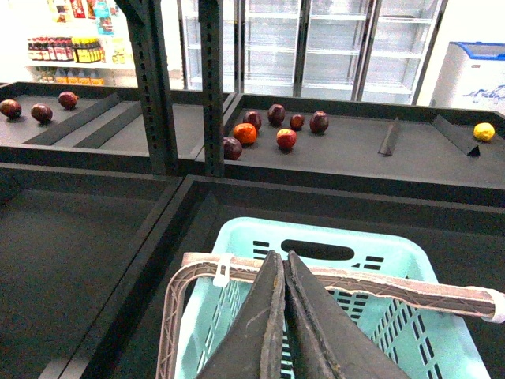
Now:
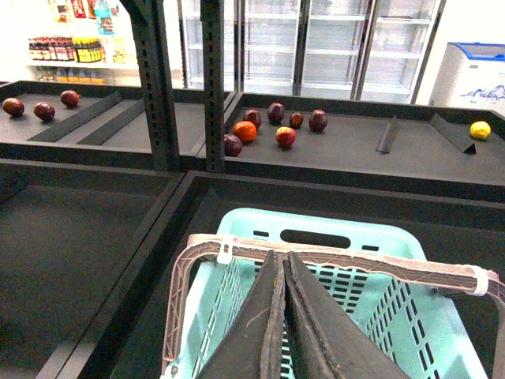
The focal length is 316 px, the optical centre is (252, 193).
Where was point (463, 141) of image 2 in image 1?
[467, 143]
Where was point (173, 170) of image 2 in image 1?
[171, 175]
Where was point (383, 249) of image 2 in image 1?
[389, 261]
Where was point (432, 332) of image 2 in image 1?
[441, 352]
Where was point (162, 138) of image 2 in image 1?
[159, 142]
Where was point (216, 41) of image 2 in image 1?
[215, 43]
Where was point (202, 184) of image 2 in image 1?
[201, 189]
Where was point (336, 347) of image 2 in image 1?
on the gripper
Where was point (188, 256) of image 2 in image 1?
[182, 277]
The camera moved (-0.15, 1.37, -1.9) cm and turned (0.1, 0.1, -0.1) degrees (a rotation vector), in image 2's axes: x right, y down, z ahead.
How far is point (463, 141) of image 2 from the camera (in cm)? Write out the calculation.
Match in image 1: (467, 143)
Lens distortion: small
With the camera's turn undone = (467, 143) rotated by (-0.1, -0.1, 0.1) degrees = (466, 144)
Shift in x = 466 - 463 = 3 px, too small to triangulate
Depth ~ 122.6 cm
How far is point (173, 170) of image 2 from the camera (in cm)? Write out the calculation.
Match in image 1: (171, 175)
Lens distortion: small
With the camera's turn undone = (171, 175) rotated by (-0.1, -0.1, 0.1) degrees = (170, 175)
Shift in y = 175 - 170 = 5 px, too small to triangulate
Depth ~ 91.1 cm
